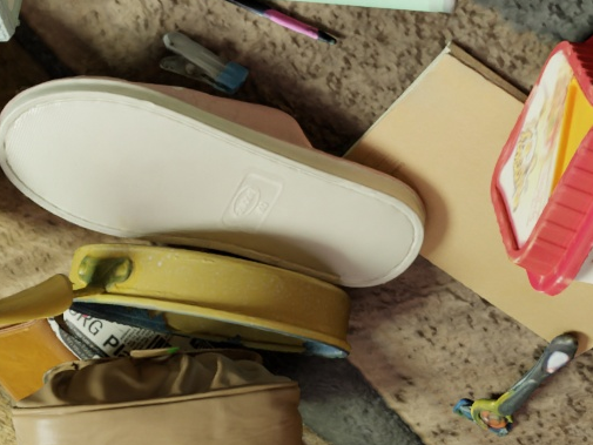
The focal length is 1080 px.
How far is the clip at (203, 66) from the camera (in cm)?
66.6
